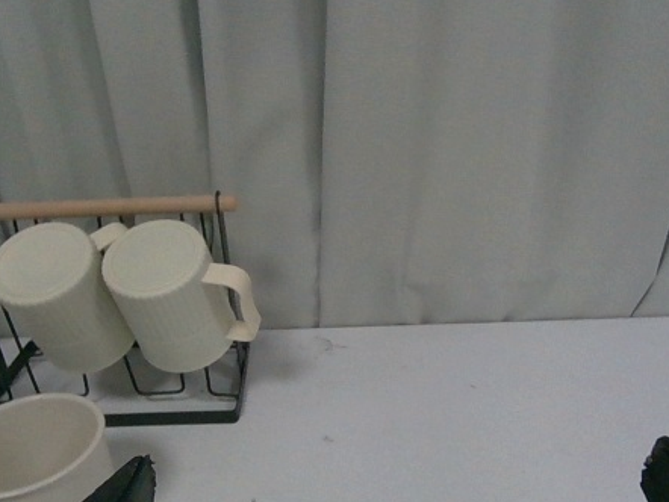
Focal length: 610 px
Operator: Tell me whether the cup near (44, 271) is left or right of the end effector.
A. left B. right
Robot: A.
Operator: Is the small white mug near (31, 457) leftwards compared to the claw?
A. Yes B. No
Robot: A.
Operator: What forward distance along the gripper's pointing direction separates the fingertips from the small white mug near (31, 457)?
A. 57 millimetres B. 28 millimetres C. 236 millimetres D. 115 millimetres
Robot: C.
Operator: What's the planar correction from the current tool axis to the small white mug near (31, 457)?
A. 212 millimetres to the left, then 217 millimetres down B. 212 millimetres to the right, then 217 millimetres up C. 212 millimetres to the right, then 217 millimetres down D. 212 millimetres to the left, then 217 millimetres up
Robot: A.
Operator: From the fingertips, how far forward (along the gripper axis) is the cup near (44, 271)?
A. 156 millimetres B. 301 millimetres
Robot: B.
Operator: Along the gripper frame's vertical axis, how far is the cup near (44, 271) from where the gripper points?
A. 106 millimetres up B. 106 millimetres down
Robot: B.
